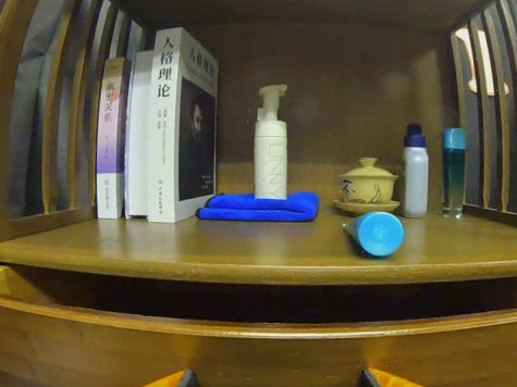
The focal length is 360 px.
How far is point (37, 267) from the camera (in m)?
0.249
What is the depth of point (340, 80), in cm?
52.0
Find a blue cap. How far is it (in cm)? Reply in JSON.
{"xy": [379, 231], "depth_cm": 22.4}
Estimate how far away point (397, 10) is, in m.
0.432
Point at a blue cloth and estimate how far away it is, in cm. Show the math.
Pixel: (229, 207)
Edges: (204, 206), (318, 206)
Size in pixels = 318 - 204 = 114 px
True size ≈ 13.1 cm
Depth = focal length × true size / size in pixels = 360 × 13.1 / 114 = 41.4 cm
